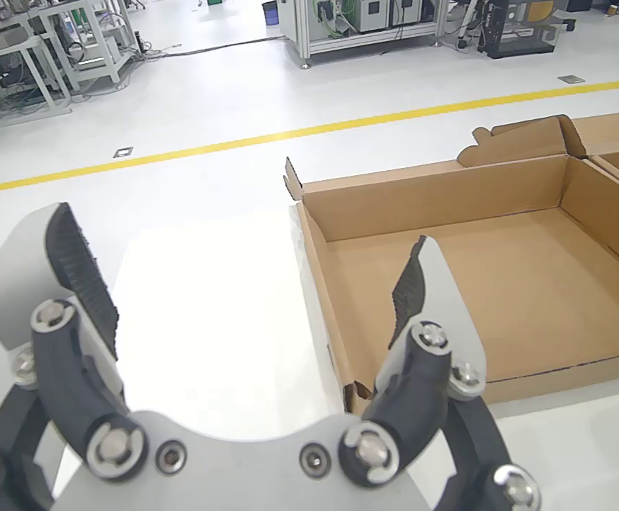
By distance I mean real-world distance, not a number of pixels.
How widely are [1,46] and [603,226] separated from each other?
4010mm

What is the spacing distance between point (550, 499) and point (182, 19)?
5986 mm

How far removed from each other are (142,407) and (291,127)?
6.706 ft

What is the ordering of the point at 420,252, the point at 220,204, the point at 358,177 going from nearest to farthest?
the point at 420,252 < the point at 358,177 < the point at 220,204

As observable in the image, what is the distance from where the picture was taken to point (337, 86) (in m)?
2.46

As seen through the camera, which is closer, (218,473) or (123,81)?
(218,473)

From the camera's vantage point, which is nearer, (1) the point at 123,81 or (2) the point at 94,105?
(2) the point at 94,105

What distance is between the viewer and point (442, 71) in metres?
2.50

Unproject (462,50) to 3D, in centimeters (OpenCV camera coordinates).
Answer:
(123.7, -164.7, 279.3)

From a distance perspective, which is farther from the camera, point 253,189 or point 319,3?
point 319,3

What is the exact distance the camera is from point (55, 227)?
0.08 m

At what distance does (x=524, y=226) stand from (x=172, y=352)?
0.42 m

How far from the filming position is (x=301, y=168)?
70.59 inches

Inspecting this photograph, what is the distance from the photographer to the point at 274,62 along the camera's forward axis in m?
2.96

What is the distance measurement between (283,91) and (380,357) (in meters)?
2.58

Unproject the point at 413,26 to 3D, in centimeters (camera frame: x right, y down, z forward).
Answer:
(89.5, -192.4, 284.1)

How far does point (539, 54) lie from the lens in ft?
8.64

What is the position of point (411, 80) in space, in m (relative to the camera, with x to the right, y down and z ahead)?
(0.726, -1.241, 2.448)

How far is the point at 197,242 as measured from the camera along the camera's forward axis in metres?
0.44

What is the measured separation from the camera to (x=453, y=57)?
2696 mm

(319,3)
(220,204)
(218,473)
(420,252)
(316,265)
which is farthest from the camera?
(319,3)

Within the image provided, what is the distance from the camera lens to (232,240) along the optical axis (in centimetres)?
44.1

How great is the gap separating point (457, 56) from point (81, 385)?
328.4 centimetres
